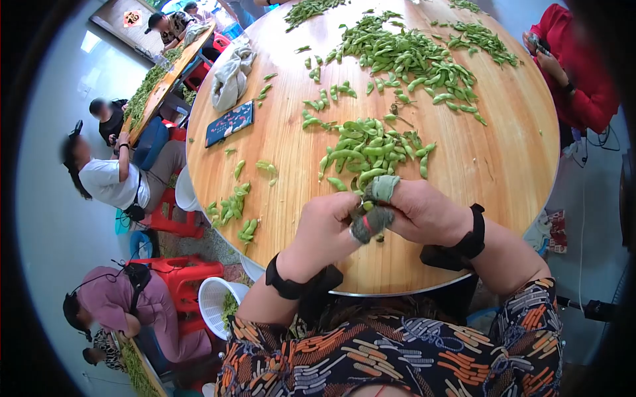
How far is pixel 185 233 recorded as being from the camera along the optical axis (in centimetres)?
135.1

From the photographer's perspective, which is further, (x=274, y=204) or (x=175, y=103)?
(x=175, y=103)

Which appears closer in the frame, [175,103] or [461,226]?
[461,226]

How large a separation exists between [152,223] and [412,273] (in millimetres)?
1596

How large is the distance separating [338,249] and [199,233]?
157.6 centimetres

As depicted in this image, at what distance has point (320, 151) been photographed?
365mm

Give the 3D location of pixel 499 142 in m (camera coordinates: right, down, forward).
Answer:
(0.327, -0.109, 0.265)

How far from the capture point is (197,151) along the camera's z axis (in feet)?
1.614

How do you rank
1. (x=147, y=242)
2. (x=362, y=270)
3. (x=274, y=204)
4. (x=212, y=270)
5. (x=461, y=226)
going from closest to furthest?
(x=461, y=226) < (x=362, y=270) < (x=274, y=204) < (x=212, y=270) < (x=147, y=242)

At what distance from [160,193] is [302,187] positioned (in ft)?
4.096

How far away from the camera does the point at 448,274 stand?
26.5cm

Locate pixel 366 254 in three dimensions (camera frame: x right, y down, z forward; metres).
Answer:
(0.064, 0.086, 0.309)

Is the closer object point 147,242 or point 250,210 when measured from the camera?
point 250,210

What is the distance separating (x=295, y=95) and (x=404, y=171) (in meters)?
0.292

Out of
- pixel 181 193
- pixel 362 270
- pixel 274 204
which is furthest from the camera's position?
pixel 181 193

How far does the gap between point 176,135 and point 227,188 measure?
3.977 ft

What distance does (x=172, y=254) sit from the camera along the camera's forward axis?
146.4cm

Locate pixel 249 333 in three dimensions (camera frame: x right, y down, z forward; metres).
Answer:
(-0.112, 0.197, 0.237)

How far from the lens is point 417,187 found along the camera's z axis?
0.681ft

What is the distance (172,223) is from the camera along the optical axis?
1.211 m

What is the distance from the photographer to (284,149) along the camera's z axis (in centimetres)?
39.1

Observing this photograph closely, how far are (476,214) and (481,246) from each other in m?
0.045

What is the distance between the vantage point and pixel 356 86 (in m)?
0.373
